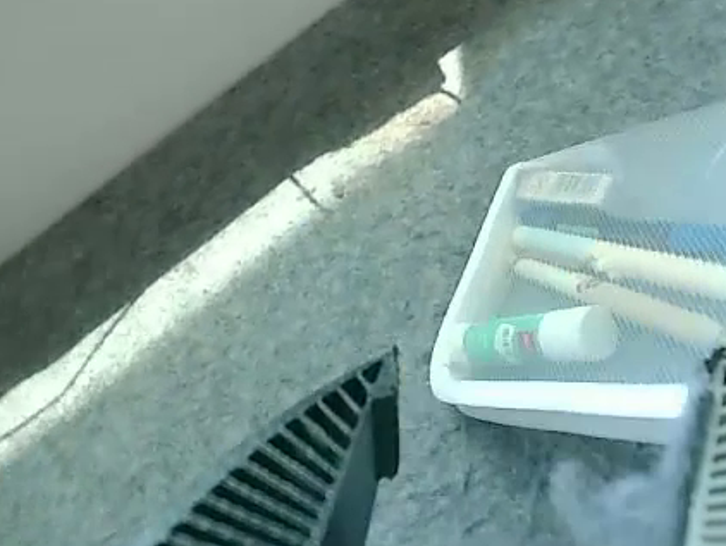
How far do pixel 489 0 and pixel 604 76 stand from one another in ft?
0.327

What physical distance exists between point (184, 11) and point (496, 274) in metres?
0.258

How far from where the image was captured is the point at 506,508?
0.320 meters

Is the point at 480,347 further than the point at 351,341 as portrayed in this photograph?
No

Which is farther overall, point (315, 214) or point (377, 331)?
point (315, 214)

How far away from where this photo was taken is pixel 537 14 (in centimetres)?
44.0

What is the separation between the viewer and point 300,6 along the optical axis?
0.510 meters

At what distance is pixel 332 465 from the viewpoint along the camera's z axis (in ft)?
0.361

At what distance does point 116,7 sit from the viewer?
0.455 meters

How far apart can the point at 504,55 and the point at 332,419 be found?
360 millimetres

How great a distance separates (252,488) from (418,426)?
0.848 ft

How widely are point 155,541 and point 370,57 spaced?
1.382ft

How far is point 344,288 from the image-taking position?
1.335 ft

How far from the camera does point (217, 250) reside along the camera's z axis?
0.457 m

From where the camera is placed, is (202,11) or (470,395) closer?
(470,395)

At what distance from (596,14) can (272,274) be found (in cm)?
23.1

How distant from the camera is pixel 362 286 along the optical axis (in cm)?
40.3

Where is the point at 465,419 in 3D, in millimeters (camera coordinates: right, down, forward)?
(46, 65, 345)

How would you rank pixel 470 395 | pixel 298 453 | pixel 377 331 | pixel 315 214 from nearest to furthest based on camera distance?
pixel 298 453 → pixel 470 395 → pixel 377 331 → pixel 315 214

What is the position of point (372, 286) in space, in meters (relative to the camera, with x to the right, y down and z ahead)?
(0.005, 0.007, 0.400)

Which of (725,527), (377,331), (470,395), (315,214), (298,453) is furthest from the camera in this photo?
(315,214)

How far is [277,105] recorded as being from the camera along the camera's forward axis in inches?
19.37

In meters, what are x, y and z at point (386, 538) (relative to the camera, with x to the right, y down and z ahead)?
(0.010, 0.113, 0.337)
